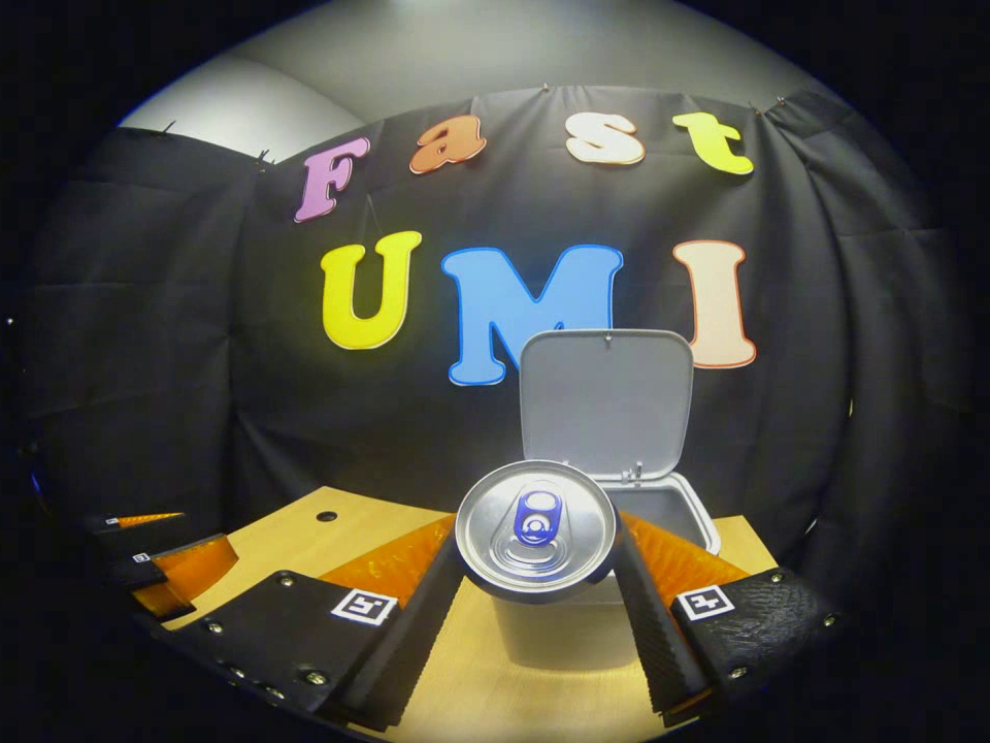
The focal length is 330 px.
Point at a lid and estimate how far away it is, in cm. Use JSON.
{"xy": [603, 378], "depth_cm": 35.4}
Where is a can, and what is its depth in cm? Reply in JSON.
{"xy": [534, 519], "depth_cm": 11.5}
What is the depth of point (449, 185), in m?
0.616
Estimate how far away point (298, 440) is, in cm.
68.3
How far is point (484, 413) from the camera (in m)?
0.659
